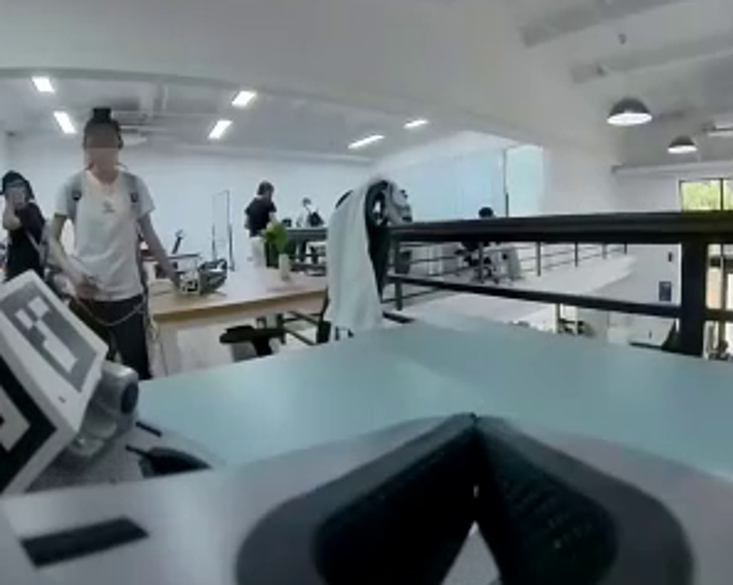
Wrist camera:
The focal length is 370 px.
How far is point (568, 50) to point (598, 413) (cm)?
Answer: roughly 536.9 cm
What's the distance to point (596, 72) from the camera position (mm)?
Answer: roughly 4059 mm
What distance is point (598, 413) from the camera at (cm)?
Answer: roughly 44.8 cm
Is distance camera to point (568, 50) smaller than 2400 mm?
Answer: nope
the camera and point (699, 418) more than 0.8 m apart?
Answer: nope
